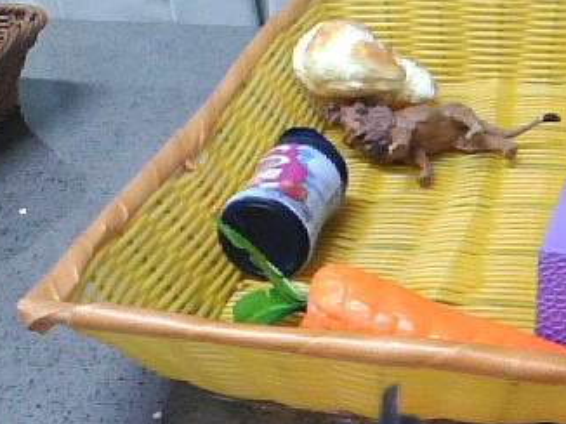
Prompt: Suppose the planner flips the frame vertically. Which side, right or left, holds the brown toy animal at (393, 136)?
Response: right

Prompt: Suppose a hand passes sideways just in front of the lens, blocking the small can at (282, 212) later than the brown toy animal at (393, 136). From which side, right or left, did it enter?
Response: right

